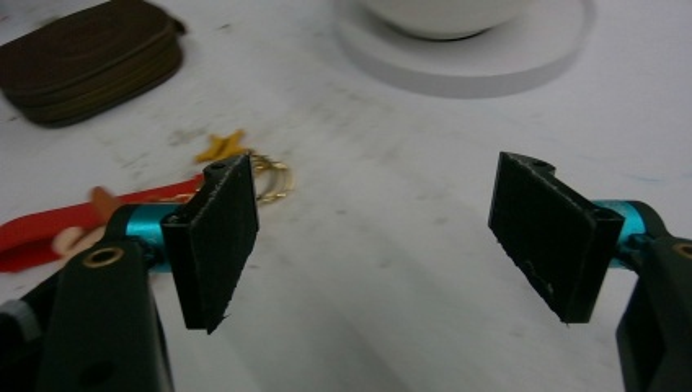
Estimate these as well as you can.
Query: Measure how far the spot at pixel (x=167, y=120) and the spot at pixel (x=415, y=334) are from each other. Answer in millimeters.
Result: 182 millimeters
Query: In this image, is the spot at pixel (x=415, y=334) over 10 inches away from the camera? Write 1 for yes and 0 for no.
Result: 0
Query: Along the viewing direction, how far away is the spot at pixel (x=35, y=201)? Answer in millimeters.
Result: 181 millimeters
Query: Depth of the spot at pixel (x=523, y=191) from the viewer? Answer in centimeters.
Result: 9.4 centimeters
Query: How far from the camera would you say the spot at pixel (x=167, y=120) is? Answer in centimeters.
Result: 21.1 centimeters
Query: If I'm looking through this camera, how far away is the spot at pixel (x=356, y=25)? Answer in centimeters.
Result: 22.9 centimeters
